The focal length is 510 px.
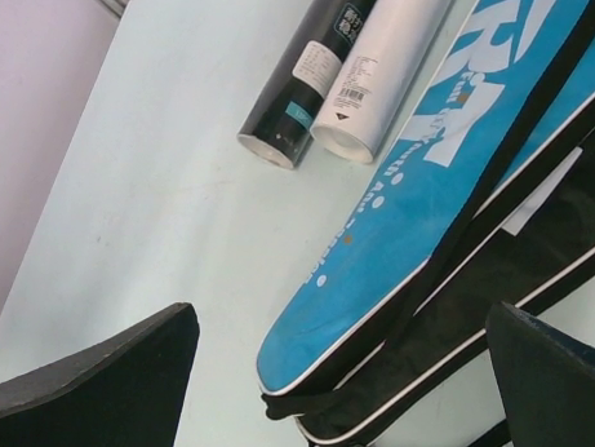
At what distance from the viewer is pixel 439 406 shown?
0.365 meters

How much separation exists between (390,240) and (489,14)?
0.755 feet

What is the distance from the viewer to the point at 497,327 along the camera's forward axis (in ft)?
0.446

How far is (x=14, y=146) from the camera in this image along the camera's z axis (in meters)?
0.837

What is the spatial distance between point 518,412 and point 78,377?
3.91 inches

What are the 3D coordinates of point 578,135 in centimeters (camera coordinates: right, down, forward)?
(19.7, -6.2, 34.0)

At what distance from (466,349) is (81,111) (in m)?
0.814

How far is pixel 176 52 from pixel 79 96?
0.251m

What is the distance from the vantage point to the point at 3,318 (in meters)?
0.747

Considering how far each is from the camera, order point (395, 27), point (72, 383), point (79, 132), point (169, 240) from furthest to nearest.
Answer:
point (79, 132), point (169, 240), point (395, 27), point (72, 383)

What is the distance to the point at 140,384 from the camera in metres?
0.111

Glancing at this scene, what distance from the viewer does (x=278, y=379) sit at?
368mm

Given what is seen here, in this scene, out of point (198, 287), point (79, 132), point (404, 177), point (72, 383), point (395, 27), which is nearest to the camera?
point (72, 383)

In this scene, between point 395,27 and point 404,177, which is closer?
point 404,177

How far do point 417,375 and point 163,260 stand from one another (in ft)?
1.170

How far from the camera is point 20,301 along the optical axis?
2.430ft

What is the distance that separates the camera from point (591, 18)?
1.142 ft

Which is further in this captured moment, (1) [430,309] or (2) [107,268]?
(2) [107,268]

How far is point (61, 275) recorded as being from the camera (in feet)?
2.324

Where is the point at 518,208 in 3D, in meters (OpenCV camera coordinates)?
(0.162, -0.011, 0.359)

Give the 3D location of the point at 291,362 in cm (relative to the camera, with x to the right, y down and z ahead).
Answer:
(-0.4, 10.2, 36.8)

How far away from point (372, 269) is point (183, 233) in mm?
301

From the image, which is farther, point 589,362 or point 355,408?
point 355,408
